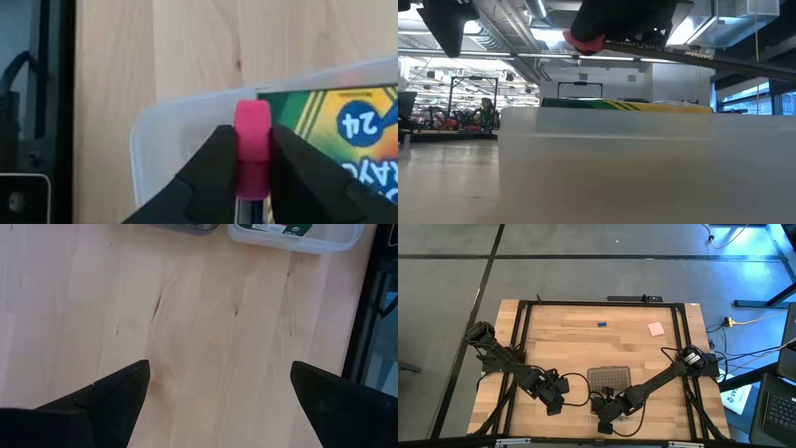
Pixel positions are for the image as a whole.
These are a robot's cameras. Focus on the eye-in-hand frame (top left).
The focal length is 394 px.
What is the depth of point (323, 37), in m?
0.201
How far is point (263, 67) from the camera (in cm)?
20.4
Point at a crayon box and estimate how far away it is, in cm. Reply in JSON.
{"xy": [375, 157], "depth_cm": 13.5}
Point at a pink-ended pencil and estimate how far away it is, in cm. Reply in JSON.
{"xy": [250, 137], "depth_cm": 10.1}
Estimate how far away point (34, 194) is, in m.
0.189
